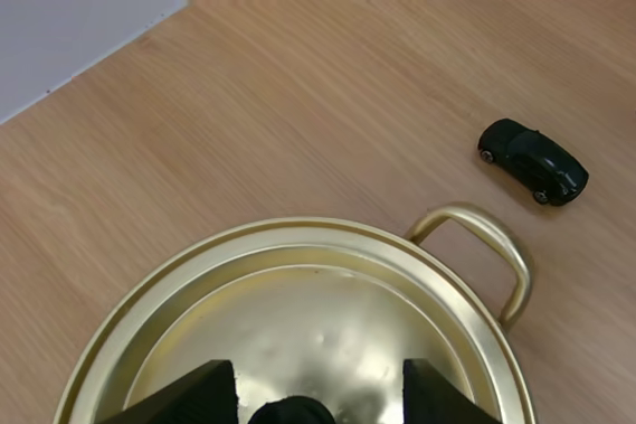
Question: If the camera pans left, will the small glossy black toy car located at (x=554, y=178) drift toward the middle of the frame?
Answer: no

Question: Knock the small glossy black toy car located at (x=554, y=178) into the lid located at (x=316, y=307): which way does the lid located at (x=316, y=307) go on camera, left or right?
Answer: left

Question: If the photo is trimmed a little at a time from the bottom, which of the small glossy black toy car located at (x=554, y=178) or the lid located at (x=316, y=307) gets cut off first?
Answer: the lid

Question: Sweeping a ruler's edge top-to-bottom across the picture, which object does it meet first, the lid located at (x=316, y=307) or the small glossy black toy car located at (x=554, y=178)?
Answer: the small glossy black toy car

